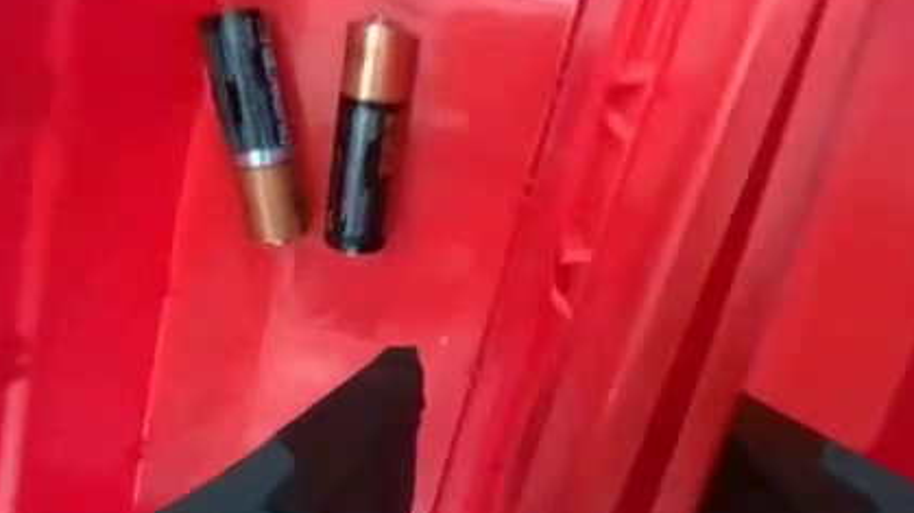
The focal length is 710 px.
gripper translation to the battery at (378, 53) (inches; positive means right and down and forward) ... (-1.1, -1.7, 1.8)
